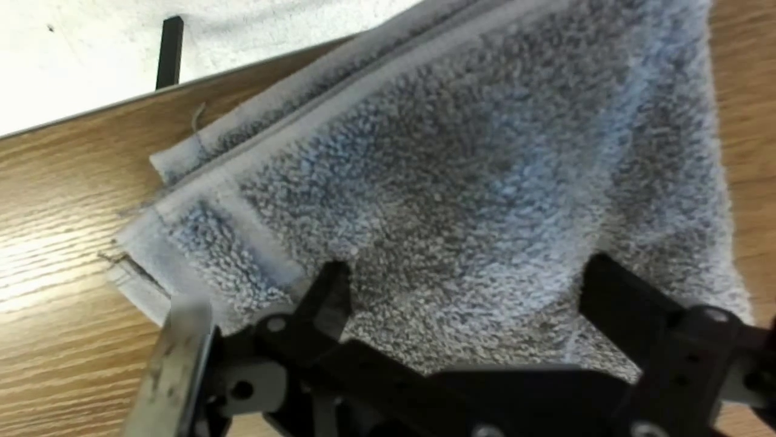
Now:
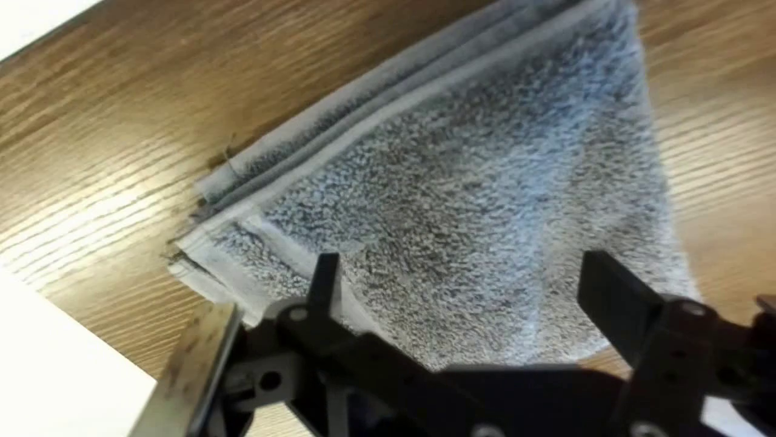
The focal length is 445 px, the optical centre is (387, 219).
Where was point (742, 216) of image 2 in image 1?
out of view
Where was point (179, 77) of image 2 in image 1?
out of view
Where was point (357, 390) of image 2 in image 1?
on the gripper
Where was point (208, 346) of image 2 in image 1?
on the gripper
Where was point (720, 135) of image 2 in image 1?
hidden
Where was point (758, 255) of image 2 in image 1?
out of view
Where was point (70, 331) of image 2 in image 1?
out of view
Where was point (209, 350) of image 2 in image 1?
on the gripper
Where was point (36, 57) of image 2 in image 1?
out of view
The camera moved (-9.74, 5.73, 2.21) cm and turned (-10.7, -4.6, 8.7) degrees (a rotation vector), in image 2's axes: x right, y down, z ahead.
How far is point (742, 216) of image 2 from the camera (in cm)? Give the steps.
Match in image 1: out of view, so can't triangulate
Estimated depth ≈ 18.7 cm
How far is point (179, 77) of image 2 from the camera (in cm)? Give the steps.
Match in image 1: out of view, so can't triangulate
Estimated depth ≈ 14.6 cm
